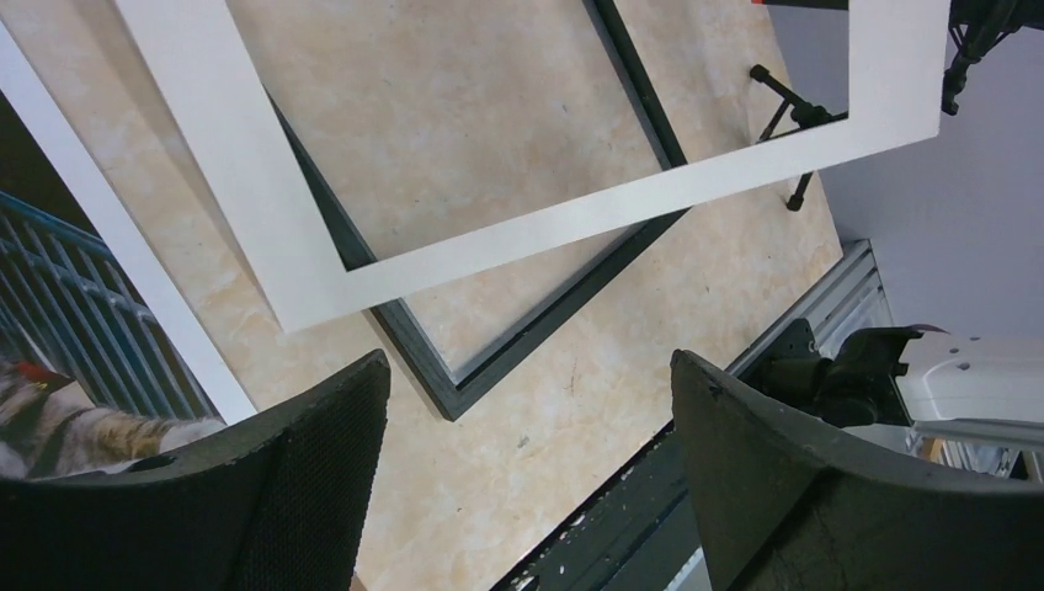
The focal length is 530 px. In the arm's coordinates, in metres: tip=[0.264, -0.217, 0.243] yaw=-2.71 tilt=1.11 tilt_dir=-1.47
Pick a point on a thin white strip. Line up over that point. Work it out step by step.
Thin white strip: pixel (219, 382)
Going straight down, the gripper lands at: (335, 367)
Error right in the picture ≈ -0.064 m
Error up in the picture ≈ -0.009 m
Picture right, in the arm's axes = (cos(yaw), sin(yaw)) = (cos(-2.71), sin(-2.71)) = (-0.908, -0.418)
Picture up, in the arm's axes = (-sin(yaw), cos(yaw)) = (0.418, -0.908)
Move = error right · picture right + error up · picture up = -0.064 · (-0.908, -0.418) + (-0.009) · (0.418, -0.908) = (0.054, 0.035) m
Target = tip + move = (0.264, -0.217) + (0.054, 0.035) = (0.318, -0.182) m
Distance to move = √(0.054² + 0.035²) = 0.064 m
Lined up before moving (within 0.02 m)? 0.064 ≥ 0.02, so no
